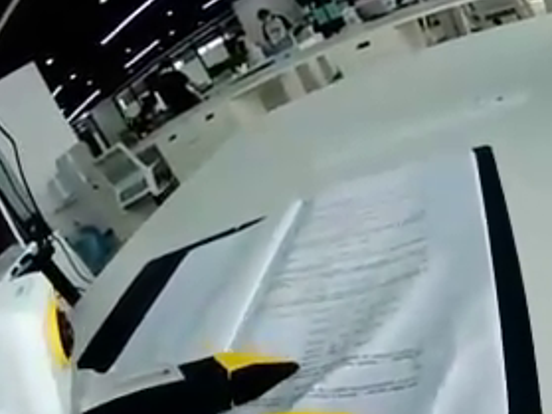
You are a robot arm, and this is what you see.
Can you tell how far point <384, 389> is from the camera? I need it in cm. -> Roughly 18.2cm from the viewpoint.
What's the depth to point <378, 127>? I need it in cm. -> The depth is 57.3cm.
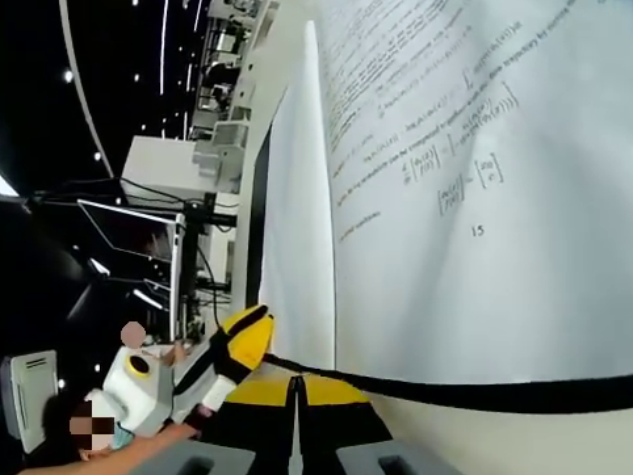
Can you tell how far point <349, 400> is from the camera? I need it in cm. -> Roughly 8.4cm from the viewpoint.
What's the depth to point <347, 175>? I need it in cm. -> The depth is 12.4cm.
